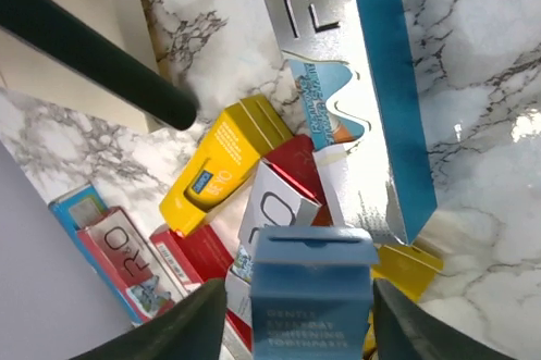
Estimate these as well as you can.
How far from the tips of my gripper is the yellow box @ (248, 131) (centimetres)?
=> 13.9 centimetres.
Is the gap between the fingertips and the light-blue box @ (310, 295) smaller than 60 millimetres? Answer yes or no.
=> Yes.
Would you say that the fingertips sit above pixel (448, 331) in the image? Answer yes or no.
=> Yes.
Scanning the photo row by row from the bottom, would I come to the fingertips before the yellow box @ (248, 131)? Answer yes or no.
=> Yes.
